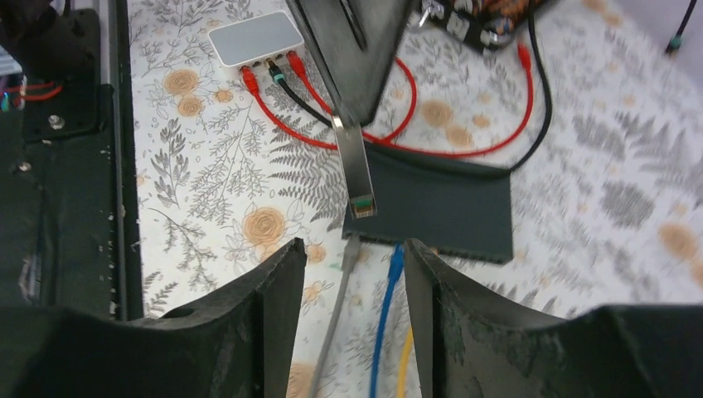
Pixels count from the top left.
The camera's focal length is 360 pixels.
Please tell me the depth of pixel x=338, y=109 as seen from the camera.
17.3 centimetres
how far is pixel x=138, y=223 from pixel x=527, y=303 in real life
37.5 centimetres
What's the straight distance from pixel x=338, y=109 over to pixel x=428, y=351?
11.7 centimetres
